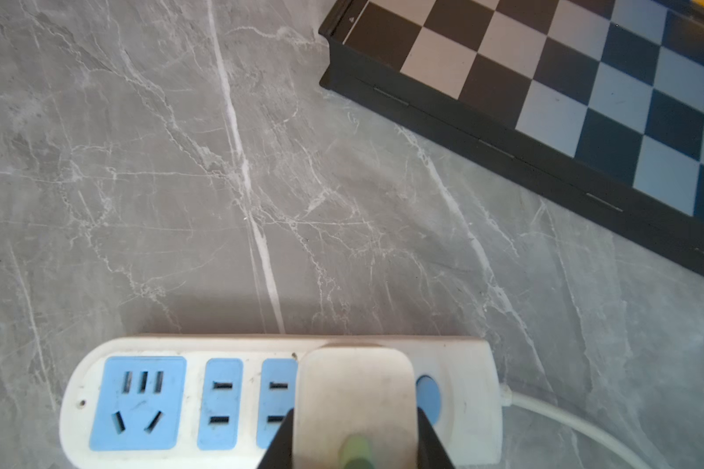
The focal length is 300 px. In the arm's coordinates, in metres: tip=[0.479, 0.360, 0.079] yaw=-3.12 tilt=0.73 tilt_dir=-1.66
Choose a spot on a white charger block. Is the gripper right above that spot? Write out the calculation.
White charger block: at (355, 382)
Spot straight below the gripper: (358, 425)
Offset right in the image ≈ -0.003 m
Offset up in the image ≈ 0.015 m
Image right, in the arm's axes = (cos(yaw), sin(yaw)) = (cos(-3.12), sin(-3.12)) = (-1.000, -0.022)
Image up, in the arm's axes = (-sin(yaw), cos(yaw)) = (0.022, -1.000)
Move = offset right · image right + offset up · image up = -0.003 · (-1.000, -0.022) + 0.015 · (0.022, -1.000) = (0.003, -0.015) m
Goal = tip + move = (0.479, 0.360) + (0.003, -0.015) = (0.482, 0.345) m
Length of the move = √(0.003² + (-0.015)²) = 0.015 m
Lined up (within 0.02 m)? 0.015 < 0.02, so yes
